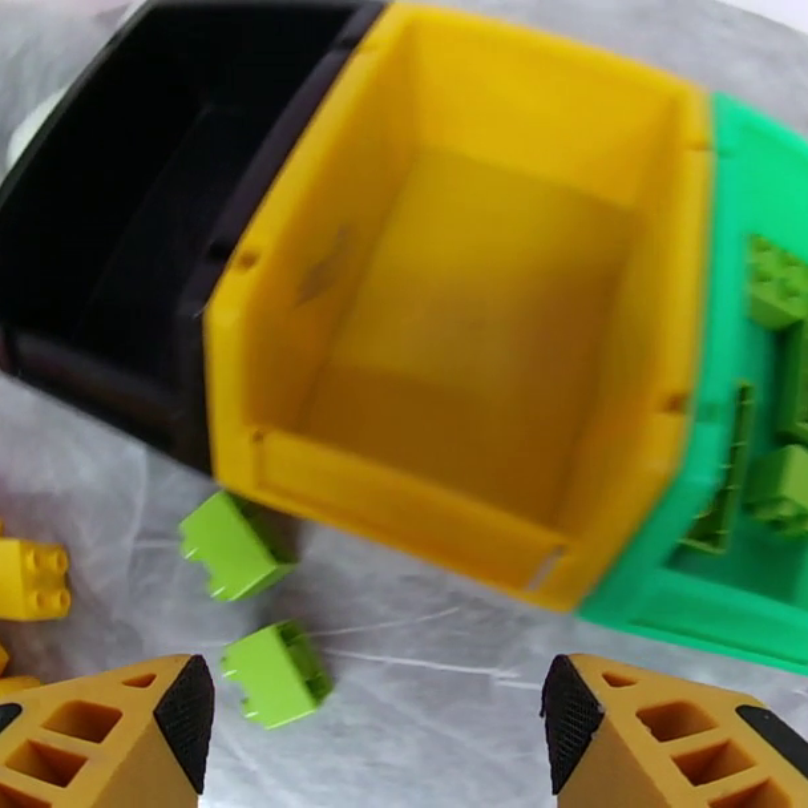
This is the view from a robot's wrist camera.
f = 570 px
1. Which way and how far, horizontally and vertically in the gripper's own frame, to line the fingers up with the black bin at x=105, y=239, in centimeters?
Aligning the claw with the black bin at x=105, y=239 in the gripper's frame takes 12.5cm to the left and 4.9cm up.
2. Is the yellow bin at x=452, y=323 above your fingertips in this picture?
Yes.
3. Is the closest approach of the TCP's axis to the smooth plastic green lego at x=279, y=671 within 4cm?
No
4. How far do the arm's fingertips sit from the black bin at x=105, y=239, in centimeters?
Distance from the claw tips to the black bin at x=105, y=239 is estimated at 22.5cm.
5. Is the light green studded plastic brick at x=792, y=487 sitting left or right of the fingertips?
To line up with the light green studded plastic brick at x=792, y=487, the gripper must shift right.
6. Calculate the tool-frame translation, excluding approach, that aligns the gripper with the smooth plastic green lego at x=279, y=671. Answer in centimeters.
To line the gripper up with the smooth plastic green lego at x=279, y=671 in its own frame, it should move 3.1cm to the left and 6.1cm down.
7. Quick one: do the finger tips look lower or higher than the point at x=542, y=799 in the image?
In the image, the finger tips appear higher than the point at x=542, y=799.
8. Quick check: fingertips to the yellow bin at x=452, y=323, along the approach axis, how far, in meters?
Projected onto the approach axis, the distance from the fingertips to the yellow bin at x=452, y=323 comes to 0.144m.
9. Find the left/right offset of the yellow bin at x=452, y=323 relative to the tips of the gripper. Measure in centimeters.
In the left-right direction, the yellow bin at x=452, y=323 is displaced from the claw by 2.8cm to the right.
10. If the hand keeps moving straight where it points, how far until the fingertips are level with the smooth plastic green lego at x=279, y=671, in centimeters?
Along where the gripper points, the separation between its tips and the smooth plastic green lego at x=279, y=671 is 4.7cm.
